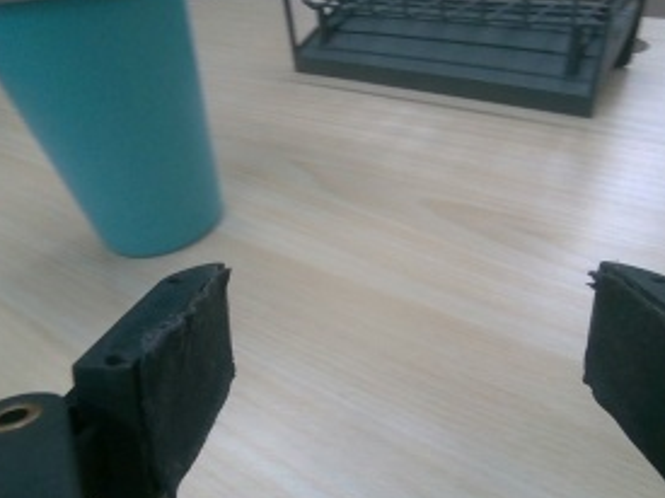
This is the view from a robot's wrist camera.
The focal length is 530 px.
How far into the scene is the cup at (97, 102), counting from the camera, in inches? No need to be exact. It's about 8in away.
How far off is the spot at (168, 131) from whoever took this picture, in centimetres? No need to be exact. Its depth is about 21cm.
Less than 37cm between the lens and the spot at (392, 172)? Yes.
